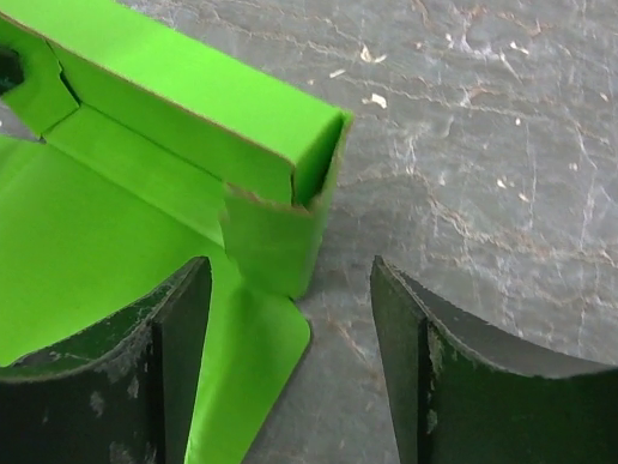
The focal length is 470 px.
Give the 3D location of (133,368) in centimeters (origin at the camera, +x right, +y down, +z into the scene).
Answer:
(-3.0, 2.3, 7.9)

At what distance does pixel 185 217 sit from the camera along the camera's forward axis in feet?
0.612

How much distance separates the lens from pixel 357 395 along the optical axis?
0.171 metres

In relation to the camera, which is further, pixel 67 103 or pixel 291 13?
pixel 291 13

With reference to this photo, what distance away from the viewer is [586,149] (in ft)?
0.677

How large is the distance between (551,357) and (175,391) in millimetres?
77

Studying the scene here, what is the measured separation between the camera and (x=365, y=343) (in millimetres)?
176

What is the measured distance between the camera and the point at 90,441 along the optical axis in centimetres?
6.3

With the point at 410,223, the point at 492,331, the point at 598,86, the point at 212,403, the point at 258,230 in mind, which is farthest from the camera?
the point at 598,86

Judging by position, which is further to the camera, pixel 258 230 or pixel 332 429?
pixel 332 429

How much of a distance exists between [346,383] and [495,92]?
0.473 ft

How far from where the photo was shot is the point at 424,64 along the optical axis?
0.710ft

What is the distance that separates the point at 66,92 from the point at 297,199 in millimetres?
129

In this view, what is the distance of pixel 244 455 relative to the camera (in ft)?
0.531

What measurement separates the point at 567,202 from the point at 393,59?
0.324 feet

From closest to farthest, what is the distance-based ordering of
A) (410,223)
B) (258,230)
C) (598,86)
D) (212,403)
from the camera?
1. (258,230)
2. (212,403)
3. (410,223)
4. (598,86)

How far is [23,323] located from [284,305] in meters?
0.097

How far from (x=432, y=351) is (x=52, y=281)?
0.150m

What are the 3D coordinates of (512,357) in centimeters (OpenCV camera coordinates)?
(3.2, 2.0, 7.5)

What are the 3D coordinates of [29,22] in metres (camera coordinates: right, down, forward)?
(-0.072, -0.054, 0.115)

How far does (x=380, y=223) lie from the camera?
191 millimetres

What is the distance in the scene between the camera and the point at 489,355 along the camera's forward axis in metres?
0.077

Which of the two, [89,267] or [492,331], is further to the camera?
[89,267]
